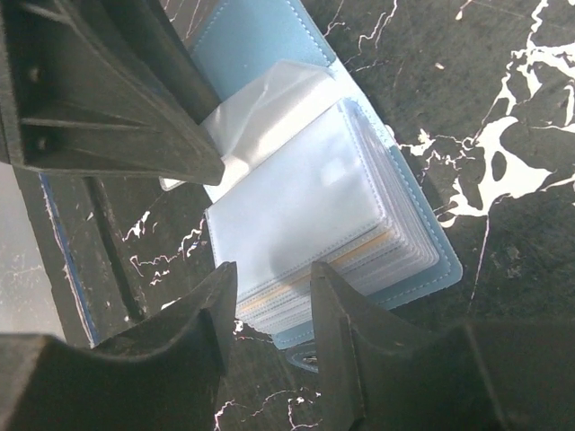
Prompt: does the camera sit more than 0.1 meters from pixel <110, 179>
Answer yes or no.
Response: Yes

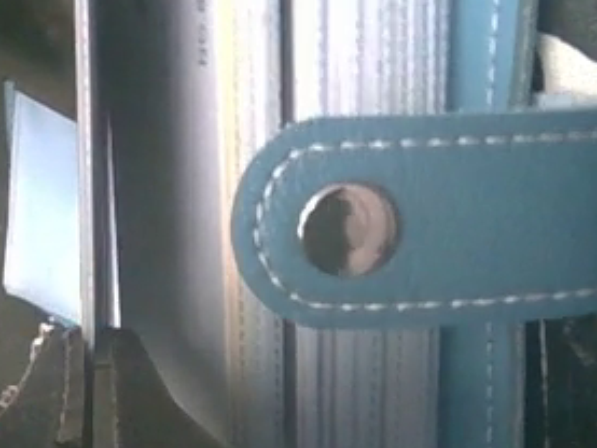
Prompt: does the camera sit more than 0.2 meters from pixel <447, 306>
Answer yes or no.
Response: No

